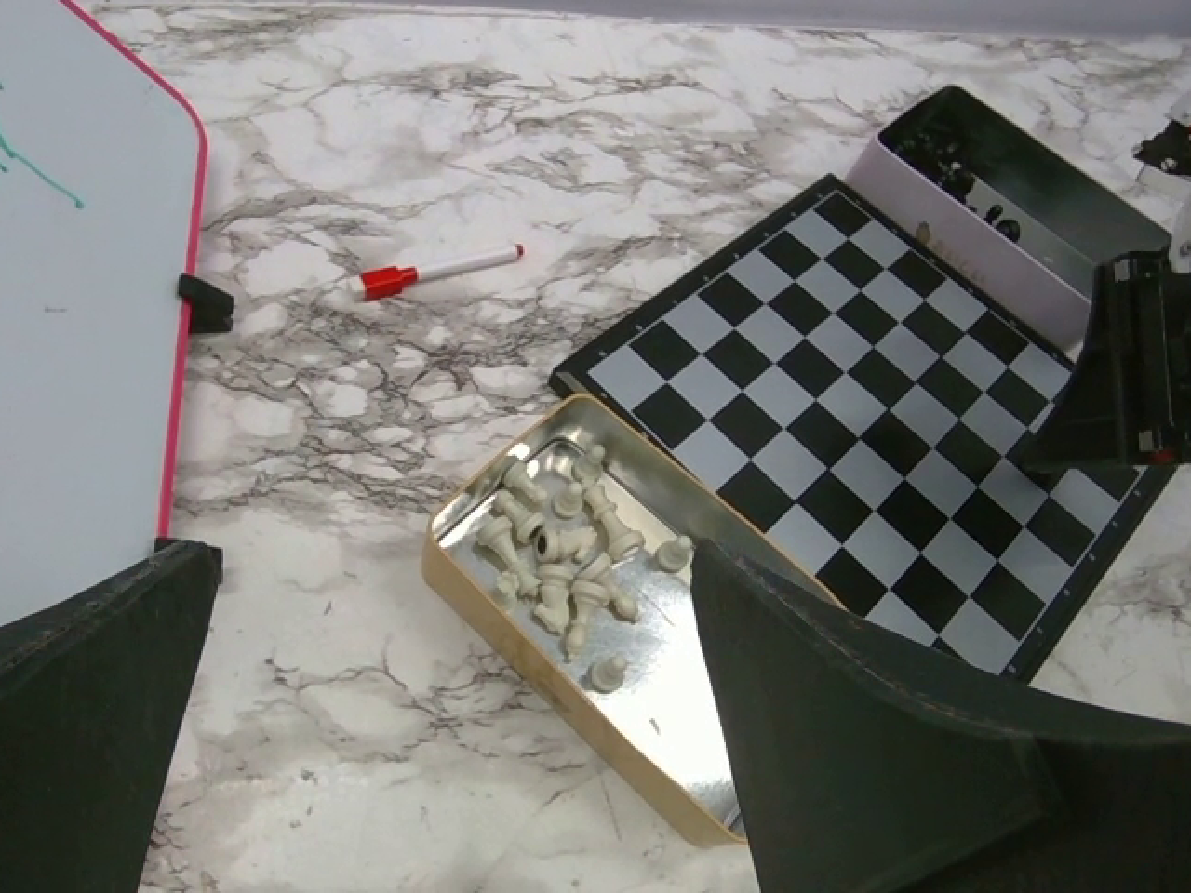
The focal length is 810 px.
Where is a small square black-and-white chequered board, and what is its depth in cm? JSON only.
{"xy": [829, 376], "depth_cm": 47.3}
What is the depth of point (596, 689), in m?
0.379
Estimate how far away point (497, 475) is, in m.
0.406
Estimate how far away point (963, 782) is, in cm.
6.6
